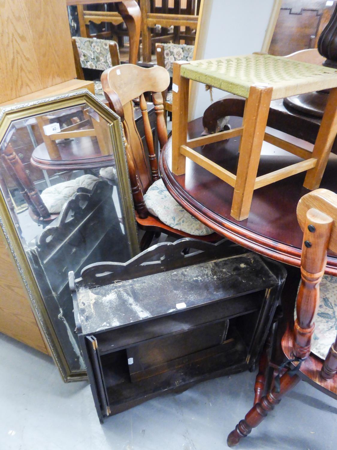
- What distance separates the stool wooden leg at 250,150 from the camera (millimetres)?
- 933 millimetres
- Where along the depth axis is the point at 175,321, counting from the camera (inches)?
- 48 inches
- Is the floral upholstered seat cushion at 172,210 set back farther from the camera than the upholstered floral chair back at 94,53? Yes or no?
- no
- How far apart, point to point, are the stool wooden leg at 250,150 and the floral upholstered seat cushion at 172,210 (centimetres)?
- 60 centimetres
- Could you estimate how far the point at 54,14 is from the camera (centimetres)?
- 128 centimetres
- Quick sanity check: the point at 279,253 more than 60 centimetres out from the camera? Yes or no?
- yes
